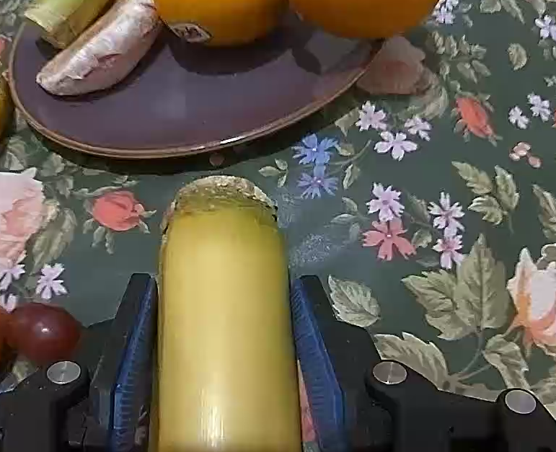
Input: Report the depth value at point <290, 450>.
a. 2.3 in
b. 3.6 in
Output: b
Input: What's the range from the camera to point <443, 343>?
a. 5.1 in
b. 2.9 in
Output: a
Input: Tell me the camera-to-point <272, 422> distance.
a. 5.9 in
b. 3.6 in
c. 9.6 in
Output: b
